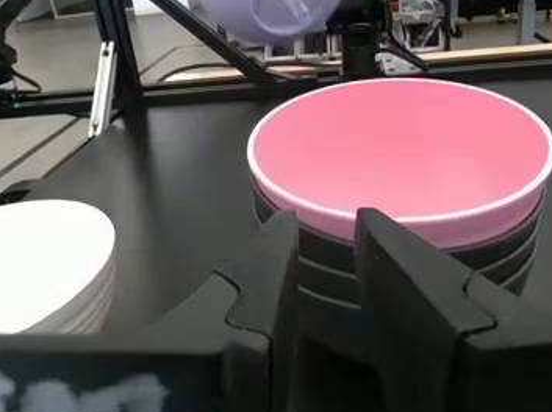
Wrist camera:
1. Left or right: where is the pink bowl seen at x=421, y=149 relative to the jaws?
right
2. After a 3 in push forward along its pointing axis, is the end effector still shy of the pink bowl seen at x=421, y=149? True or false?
true
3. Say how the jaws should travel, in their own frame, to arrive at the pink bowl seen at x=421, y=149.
right by 3.2 in, down by 2.4 in, forward by 8.1 in
